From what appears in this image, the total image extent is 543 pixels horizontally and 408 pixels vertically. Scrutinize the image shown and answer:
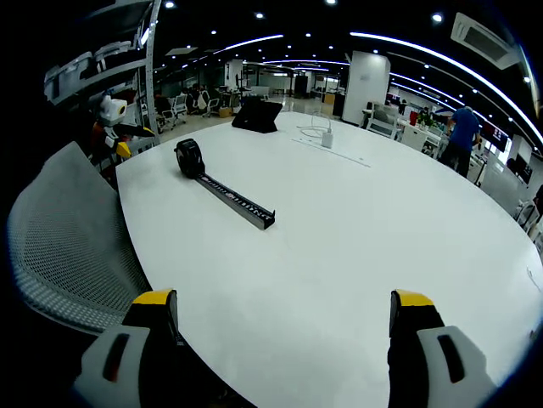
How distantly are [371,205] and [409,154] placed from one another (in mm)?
663

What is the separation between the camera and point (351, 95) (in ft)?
13.622

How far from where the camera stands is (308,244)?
0.864 feet

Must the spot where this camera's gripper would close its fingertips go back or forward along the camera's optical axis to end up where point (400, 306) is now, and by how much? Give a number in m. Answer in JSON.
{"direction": "back", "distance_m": 0.047}

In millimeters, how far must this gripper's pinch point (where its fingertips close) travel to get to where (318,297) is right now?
96

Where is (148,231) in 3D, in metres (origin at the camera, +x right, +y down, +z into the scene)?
(-0.232, 0.041, 0.258)

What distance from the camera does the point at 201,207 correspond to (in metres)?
0.315

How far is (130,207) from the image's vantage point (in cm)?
30.4

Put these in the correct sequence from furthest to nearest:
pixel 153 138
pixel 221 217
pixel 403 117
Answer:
pixel 403 117 → pixel 153 138 → pixel 221 217

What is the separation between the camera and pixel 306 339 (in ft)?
0.509

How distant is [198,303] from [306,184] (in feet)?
1.042

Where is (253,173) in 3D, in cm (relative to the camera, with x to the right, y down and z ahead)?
(-6.0, -8.3, 42.3)

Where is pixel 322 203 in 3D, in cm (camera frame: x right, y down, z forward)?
(8.6, -1.0, 34.3)

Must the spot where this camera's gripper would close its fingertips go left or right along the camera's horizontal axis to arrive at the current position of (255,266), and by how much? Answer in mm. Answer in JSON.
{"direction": "left", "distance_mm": 34}

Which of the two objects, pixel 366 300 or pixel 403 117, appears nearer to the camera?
pixel 366 300

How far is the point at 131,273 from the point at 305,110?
205.82 inches

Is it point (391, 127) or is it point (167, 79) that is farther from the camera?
point (167, 79)

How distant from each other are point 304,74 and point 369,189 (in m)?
6.495

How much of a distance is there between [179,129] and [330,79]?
497.0cm

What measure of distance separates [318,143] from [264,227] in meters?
0.480

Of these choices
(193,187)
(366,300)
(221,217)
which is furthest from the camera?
(193,187)

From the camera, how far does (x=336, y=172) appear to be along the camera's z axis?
17.73 inches

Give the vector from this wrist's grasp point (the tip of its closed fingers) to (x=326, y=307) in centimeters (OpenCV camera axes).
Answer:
(5.3, 5.6, 6.1)

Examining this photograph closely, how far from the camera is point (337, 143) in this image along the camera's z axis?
2.169 feet

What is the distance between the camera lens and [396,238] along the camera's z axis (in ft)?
0.903

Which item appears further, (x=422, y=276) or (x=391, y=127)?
(x=391, y=127)

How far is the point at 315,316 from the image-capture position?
177mm
